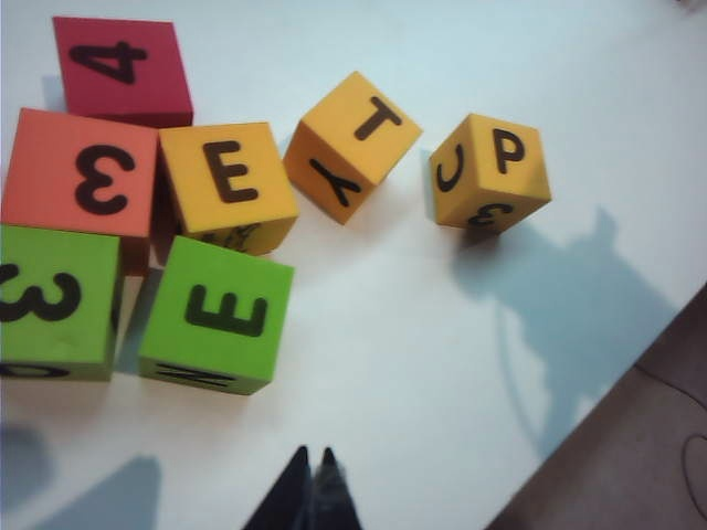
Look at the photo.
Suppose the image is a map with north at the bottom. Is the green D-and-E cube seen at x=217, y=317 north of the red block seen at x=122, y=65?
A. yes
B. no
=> A
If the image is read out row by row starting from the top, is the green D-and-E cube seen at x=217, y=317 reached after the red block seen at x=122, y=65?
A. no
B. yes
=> B
